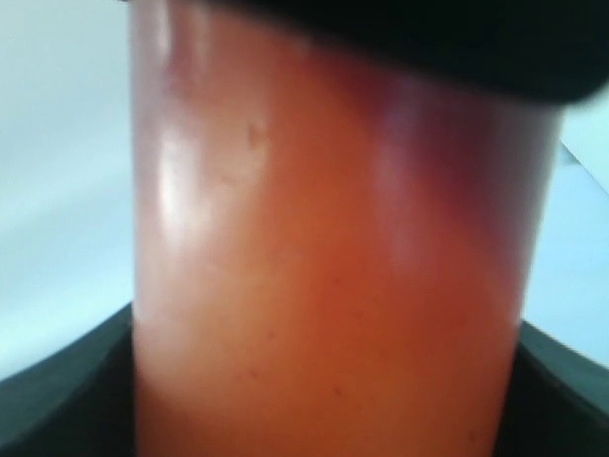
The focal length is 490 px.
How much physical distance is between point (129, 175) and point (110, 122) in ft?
0.17

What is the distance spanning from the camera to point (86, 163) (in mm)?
447

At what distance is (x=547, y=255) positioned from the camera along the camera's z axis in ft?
1.85

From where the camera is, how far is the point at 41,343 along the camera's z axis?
46.4 centimetres

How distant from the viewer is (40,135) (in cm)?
43.3

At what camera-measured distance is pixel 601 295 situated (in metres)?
0.58

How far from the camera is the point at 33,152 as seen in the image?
1.427 ft

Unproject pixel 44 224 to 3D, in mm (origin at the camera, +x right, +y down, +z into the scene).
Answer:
(-236, -4, 448)

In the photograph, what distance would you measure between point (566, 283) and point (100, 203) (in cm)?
51.5

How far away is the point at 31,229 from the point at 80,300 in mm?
78

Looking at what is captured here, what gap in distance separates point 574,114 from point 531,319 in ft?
0.76

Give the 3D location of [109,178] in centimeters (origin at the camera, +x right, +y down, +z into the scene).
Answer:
(-18.1, -4.6, 45.3)

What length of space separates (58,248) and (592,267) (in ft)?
1.90

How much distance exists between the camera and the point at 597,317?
586mm

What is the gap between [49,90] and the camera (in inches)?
16.77

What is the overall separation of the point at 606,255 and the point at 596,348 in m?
0.11

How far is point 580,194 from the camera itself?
0.57 metres

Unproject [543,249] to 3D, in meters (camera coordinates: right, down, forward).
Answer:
(0.273, 0.024, 0.562)
